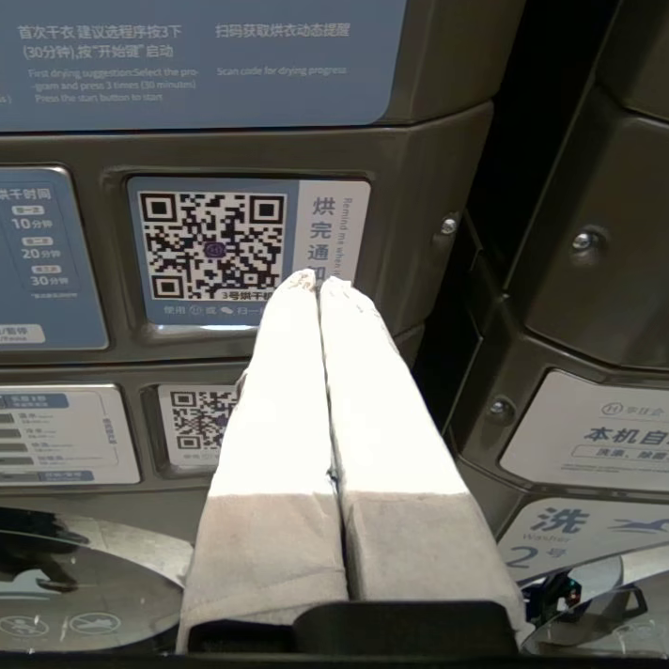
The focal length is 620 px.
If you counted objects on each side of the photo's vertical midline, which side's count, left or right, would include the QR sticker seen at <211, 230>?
left
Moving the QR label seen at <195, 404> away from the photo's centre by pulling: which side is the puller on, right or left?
left
